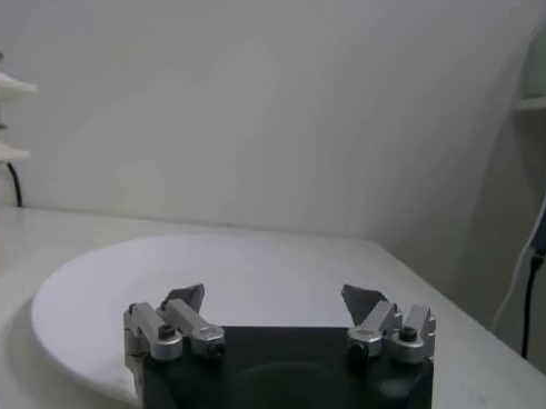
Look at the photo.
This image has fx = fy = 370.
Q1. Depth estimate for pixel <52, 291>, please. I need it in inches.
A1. about 11.4in

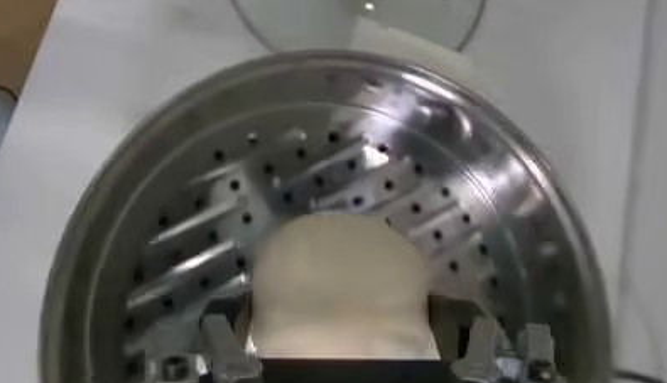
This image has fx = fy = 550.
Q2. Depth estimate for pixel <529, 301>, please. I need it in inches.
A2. about 12.6in

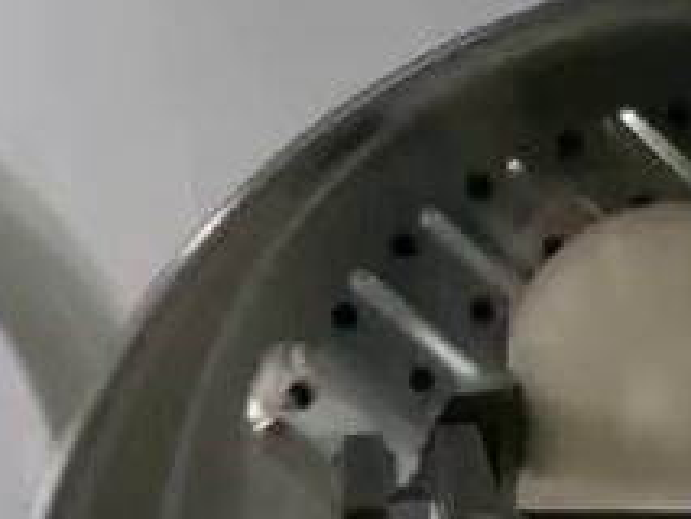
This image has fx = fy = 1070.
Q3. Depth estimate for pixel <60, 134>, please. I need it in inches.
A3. about 16.3in

